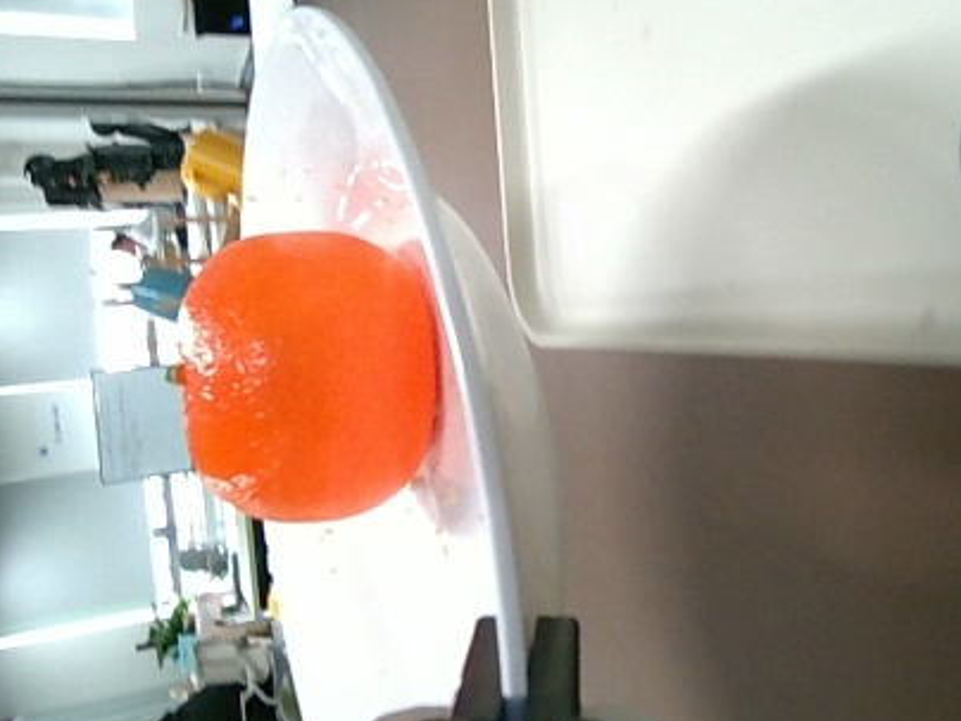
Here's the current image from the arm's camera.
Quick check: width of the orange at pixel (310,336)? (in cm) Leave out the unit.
5.6
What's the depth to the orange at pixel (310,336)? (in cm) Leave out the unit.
19.5
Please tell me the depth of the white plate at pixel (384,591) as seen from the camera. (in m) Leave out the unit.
0.266
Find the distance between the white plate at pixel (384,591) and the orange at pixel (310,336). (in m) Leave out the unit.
0.102
